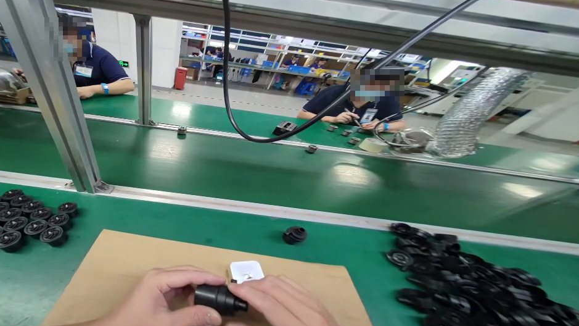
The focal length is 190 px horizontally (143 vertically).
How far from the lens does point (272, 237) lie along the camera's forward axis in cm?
44.8

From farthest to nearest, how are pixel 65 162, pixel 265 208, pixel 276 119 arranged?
pixel 276 119
pixel 265 208
pixel 65 162

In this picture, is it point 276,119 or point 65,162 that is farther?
point 276,119

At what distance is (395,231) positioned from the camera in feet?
2.11

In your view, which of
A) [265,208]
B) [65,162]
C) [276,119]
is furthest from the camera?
[276,119]

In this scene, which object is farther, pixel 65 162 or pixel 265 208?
pixel 265 208

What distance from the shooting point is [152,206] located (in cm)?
35.4

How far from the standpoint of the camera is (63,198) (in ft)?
0.88

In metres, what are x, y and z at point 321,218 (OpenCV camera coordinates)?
(0.063, 0.172, 0.566)

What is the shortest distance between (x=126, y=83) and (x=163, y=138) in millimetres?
533

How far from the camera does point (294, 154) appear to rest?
845mm

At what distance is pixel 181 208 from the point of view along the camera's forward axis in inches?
15.18

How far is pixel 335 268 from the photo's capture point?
0.44 meters

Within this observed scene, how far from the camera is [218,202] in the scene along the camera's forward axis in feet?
1.49

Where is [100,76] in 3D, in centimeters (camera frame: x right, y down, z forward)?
(-96.7, -63.3, 68.7)

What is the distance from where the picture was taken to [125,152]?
0.47 meters

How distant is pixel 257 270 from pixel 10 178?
58.1 cm

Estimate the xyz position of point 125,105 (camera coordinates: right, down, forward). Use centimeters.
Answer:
(-88.6, -44.0, 81.6)

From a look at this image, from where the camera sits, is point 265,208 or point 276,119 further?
point 276,119

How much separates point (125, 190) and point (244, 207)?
0.956ft

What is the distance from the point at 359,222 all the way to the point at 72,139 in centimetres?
68.0

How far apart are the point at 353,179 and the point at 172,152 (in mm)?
652

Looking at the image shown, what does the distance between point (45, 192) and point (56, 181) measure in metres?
0.04
